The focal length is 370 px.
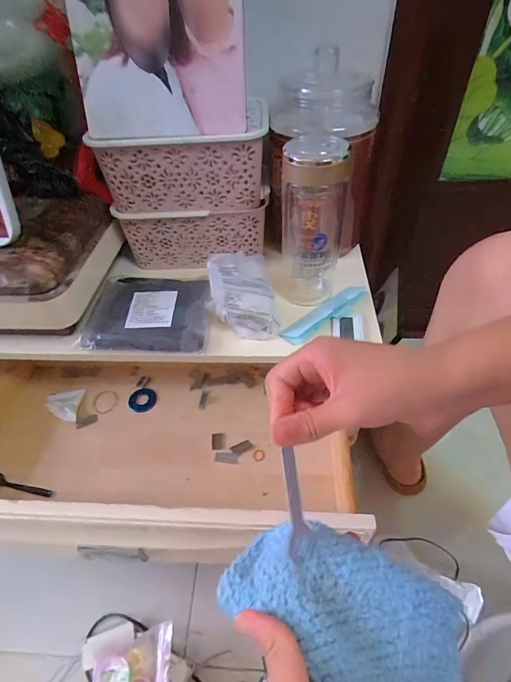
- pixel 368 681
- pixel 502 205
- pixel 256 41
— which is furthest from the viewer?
pixel 502 205

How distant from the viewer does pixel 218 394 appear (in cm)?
60.6

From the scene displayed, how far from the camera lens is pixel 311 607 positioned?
21.0cm

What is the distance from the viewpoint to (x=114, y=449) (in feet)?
1.807

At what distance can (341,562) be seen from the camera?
0.230 meters

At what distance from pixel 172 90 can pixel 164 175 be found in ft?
0.317

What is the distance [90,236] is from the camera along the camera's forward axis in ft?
1.683

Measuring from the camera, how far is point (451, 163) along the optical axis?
0.657m

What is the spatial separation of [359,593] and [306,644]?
0.145 ft

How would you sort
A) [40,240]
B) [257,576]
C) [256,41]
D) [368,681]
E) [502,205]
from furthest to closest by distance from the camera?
[502,205], [256,41], [40,240], [257,576], [368,681]

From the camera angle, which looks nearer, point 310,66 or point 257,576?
point 257,576

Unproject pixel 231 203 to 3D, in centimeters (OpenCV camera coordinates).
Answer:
(-3.4, -19.4, 52.0)

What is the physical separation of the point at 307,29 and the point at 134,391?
55.2cm

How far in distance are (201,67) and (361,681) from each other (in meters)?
0.540

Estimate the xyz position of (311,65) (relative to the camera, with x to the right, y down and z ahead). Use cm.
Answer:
(7.8, -38.3, 51.4)

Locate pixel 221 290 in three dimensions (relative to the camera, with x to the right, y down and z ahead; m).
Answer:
(-0.042, -0.062, 0.450)

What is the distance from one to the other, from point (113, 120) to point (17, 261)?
20.6 centimetres

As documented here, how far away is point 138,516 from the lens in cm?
37.2

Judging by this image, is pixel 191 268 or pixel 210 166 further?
pixel 191 268

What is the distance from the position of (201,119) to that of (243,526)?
45.7 centimetres

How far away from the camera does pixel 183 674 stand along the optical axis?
47.8 centimetres

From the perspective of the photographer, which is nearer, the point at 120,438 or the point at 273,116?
the point at 273,116

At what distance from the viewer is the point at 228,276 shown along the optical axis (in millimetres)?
477
